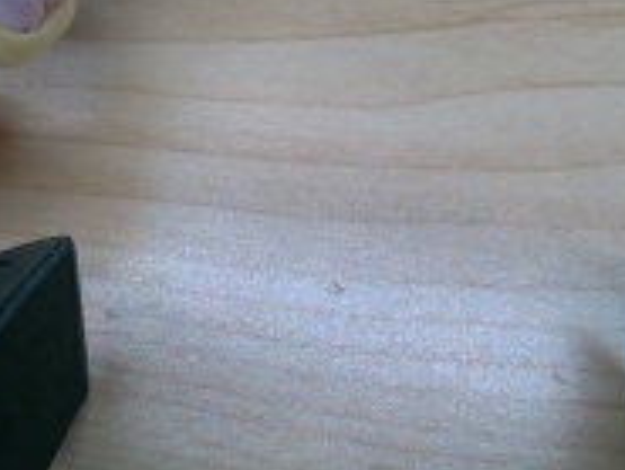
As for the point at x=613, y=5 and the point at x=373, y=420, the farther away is the point at x=613, y=5.
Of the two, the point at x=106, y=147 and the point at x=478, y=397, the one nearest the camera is the point at x=478, y=397.
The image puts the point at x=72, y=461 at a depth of 0.09 m.
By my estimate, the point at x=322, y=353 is 0.10 m from the camera.
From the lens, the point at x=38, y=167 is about 0.12 m away.
